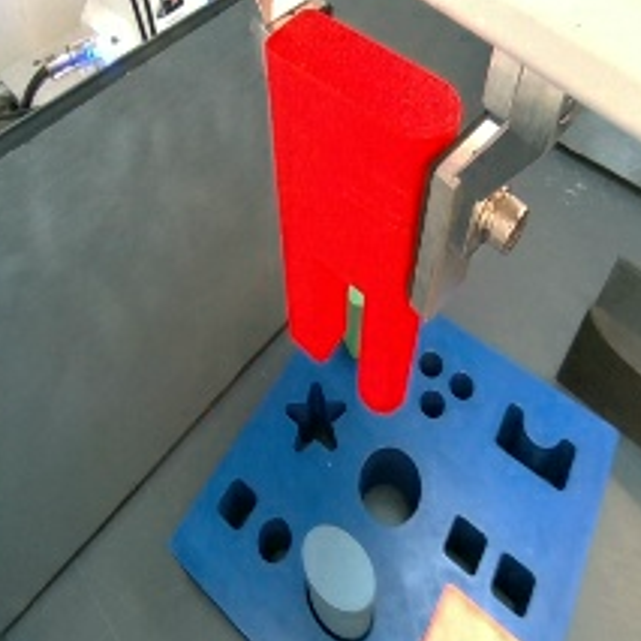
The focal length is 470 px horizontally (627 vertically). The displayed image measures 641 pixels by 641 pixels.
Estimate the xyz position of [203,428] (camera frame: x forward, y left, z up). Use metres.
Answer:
(0.408, 0.101, -0.070)

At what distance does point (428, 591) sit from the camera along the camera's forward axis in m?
0.292

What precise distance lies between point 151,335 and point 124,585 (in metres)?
0.142

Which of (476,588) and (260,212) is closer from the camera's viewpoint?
(476,588)

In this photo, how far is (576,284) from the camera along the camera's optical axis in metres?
0.460

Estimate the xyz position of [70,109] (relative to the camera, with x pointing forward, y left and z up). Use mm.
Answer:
(392, 208, 132)

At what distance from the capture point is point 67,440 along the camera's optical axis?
355 millimetres

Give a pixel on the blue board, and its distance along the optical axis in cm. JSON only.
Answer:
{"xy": [269, 540], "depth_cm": 33.4}

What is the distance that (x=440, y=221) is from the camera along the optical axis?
0.112 meters

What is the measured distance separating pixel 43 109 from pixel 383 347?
1.201ft

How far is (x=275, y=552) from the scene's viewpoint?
34.6 cm

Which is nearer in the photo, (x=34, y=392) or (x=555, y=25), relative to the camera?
(x=555, y=25)

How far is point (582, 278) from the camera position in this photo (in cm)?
46.4

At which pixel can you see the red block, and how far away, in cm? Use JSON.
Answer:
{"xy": [347, 194], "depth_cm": 13.1}

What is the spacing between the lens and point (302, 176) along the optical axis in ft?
0.463

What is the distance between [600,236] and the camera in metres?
0.488

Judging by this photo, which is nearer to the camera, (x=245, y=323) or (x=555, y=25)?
(x=555, y=25)

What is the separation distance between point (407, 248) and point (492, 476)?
9.36 inches

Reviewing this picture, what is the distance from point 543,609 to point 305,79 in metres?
0.279
